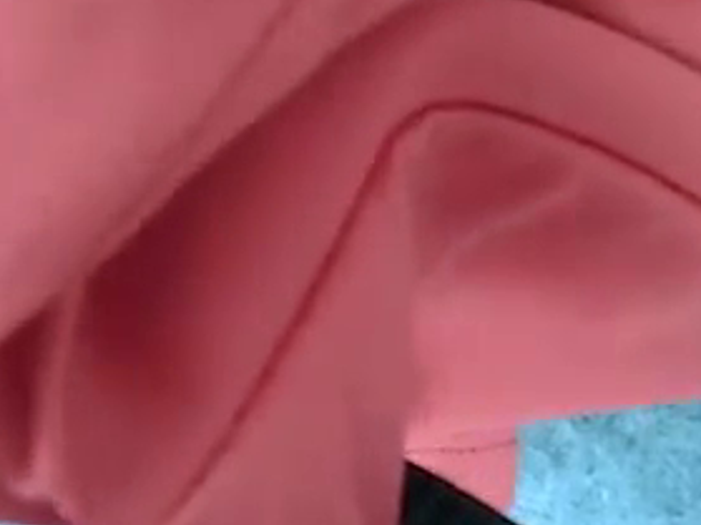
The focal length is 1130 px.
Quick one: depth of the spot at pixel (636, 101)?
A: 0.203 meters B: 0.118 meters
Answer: B
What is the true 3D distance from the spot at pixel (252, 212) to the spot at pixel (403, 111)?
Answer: 0.018 meters
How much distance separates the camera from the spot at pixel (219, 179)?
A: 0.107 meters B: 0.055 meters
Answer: A
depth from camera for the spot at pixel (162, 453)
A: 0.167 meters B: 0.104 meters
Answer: B
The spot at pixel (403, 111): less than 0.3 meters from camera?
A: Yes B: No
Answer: A
